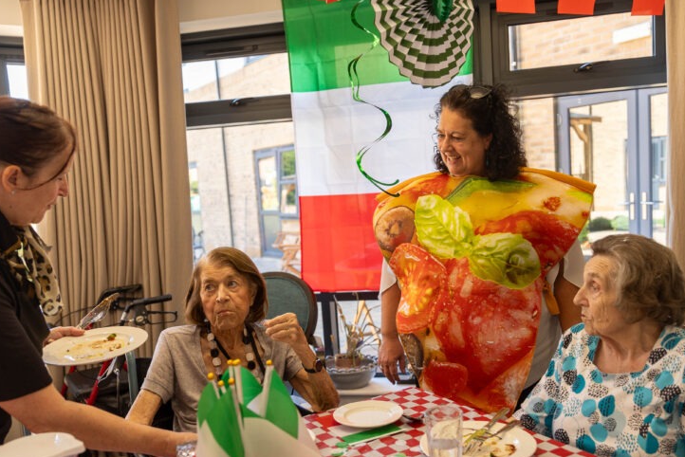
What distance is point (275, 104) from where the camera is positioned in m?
3.66

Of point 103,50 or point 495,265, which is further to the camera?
point 103,50

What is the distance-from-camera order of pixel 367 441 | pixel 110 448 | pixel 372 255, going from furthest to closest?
pixel 372 255
pixel 367 441
pixel 110 448

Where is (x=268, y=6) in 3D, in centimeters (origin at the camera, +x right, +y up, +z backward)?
(-38, 113, -340)

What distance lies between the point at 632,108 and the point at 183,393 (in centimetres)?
362

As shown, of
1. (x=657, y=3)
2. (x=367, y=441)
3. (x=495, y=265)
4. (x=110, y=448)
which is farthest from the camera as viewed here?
(x=657, y=3)

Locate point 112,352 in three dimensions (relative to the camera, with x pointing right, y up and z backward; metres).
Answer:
(-0.72, -0.39, -2.06)

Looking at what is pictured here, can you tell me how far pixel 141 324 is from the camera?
10.1 feet

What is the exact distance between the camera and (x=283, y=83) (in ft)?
12.1

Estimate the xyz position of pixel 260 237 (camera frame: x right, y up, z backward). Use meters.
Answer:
(-0.50, -0.06, -4.04)

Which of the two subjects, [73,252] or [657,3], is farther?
[73,252]

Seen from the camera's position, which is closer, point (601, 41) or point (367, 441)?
point (367, 441)

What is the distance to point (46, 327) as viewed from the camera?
1.54m

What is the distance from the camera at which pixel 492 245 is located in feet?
6.58

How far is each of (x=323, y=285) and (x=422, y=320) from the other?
4.20 feet

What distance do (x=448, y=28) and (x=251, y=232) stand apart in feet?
8.28

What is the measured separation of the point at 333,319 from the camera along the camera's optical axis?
3.58 m

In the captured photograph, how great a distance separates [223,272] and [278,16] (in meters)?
1.99

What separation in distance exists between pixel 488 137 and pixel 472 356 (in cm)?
70

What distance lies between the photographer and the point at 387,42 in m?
1.70

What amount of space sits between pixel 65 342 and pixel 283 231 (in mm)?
1920

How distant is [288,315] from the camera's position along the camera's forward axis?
1845 millimetres

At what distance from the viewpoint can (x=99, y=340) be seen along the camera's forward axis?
87.0 inches
